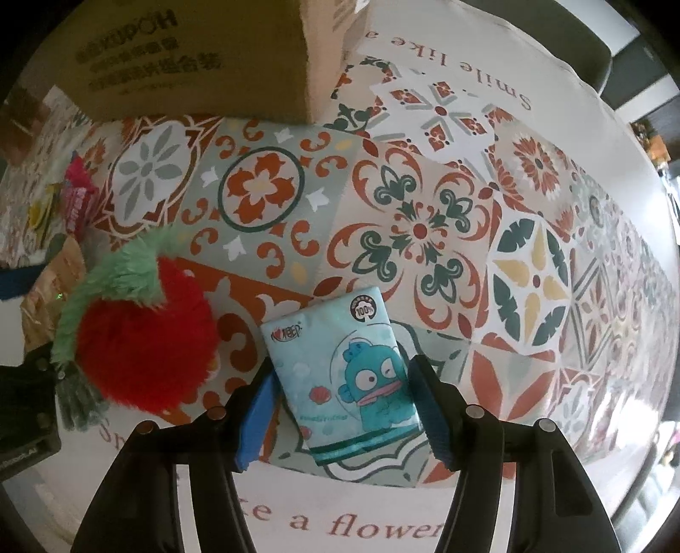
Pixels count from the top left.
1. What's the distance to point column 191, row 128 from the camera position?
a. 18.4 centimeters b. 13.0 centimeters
b
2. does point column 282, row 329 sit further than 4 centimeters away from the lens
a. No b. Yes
b
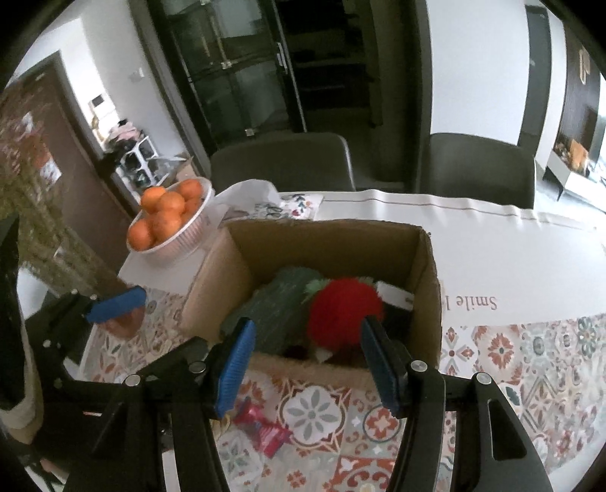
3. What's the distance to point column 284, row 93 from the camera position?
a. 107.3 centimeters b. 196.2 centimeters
a
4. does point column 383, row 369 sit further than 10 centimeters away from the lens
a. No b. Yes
a
